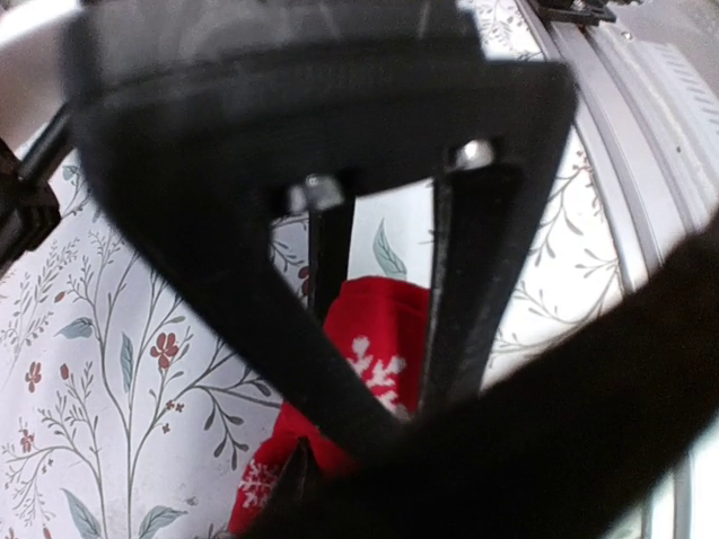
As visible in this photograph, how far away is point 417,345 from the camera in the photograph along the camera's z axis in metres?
0.090

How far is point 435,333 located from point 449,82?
40 mm

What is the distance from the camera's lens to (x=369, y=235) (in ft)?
0.513

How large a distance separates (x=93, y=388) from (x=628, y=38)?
15.92 inches

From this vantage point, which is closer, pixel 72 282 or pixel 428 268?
pixel 428 268

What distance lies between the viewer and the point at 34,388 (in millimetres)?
146

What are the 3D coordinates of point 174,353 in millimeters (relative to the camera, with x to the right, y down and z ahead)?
(-76, 35, 144)

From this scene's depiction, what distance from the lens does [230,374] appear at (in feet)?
0.445

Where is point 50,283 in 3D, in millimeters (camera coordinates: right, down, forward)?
(-186, 9, 180)

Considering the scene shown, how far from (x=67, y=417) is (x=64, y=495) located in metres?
0.037

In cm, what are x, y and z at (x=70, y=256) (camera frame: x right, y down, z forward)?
(-17.4, -0.7, 18.7)

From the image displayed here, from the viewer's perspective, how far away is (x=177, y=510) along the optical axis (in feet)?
0.366

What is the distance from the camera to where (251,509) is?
0.081 meters

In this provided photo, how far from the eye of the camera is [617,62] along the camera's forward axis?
19.2 cm

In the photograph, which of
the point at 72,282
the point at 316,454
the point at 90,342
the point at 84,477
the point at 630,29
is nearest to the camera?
the point at 316,454

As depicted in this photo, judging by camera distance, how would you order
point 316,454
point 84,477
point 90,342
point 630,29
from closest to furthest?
1. point 316,454
2. point 84,477
3. point 90,342
4. point 630,29

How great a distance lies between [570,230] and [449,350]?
0.362 feet

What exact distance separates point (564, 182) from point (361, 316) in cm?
12.0

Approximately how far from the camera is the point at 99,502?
0.114 metres

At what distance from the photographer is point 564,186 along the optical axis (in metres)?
0.153

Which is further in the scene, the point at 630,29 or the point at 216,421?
the point at 630,29

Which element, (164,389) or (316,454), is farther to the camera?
(164,389)

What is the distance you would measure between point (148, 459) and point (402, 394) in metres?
0.109
